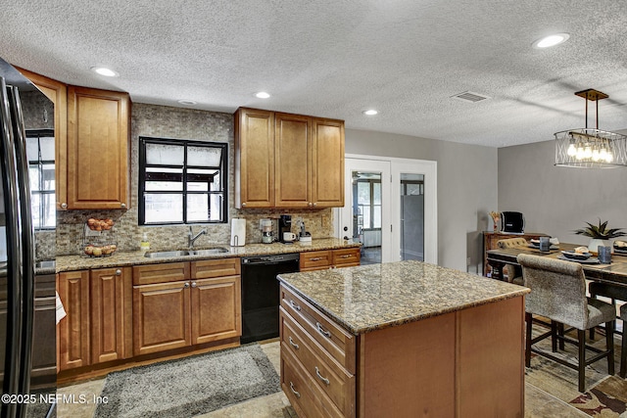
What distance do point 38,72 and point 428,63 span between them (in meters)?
3.01

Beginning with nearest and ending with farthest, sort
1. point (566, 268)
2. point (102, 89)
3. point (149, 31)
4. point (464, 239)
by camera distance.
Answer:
point (149, 31) < point (566, 268) < point (102, 89) < point (464, 239)

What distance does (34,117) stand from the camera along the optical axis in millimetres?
917

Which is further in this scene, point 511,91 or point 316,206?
point 316,206

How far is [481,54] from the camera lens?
7.20ft

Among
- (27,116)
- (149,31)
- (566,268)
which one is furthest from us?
(566,268)

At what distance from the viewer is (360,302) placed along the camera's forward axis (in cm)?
158

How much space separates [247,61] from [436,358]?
2245mm

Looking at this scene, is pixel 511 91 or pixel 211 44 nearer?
pixel 211 44

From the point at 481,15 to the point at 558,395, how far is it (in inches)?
104

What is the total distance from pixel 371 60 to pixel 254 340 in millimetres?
2802

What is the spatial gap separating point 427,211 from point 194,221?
140 inches

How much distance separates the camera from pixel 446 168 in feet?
17.4

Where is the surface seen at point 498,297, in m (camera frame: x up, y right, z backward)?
(-0.47, 0.97, -1.66)

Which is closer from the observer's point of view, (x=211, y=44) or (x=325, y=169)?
(x=211, y=44)

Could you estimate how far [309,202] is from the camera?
12.4 feet

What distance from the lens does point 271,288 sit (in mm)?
3240

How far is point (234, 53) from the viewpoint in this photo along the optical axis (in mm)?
2174

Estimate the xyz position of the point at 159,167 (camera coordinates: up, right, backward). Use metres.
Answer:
(0.45, -1.69, -3.44)

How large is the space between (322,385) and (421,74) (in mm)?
2359

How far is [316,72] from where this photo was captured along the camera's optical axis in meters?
2.52

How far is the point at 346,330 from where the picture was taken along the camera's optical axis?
1.38 metres

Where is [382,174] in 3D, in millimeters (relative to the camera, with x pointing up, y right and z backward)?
(510, 1027, -4668)
